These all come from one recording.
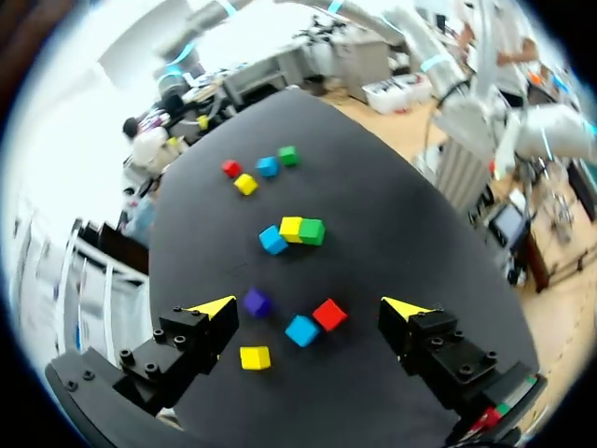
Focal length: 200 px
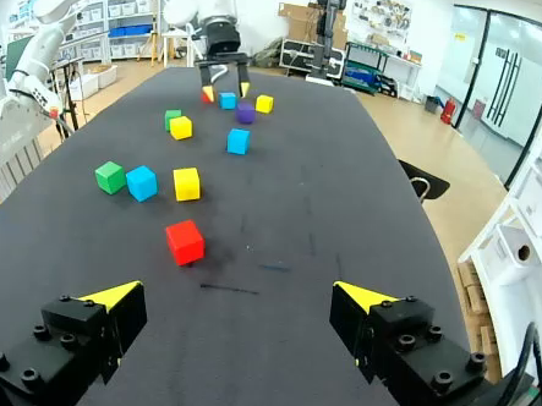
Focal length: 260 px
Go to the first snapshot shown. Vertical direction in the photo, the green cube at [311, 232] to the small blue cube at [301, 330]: down.
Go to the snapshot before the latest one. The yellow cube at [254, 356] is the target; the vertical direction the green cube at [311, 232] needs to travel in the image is down.
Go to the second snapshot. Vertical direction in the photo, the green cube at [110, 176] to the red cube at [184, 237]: down.
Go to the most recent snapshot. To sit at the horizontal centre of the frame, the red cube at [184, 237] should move right.
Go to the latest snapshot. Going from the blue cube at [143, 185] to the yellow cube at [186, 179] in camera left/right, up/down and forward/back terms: 2.2 in to the right, 0.3 in up and 0.3 in forward.
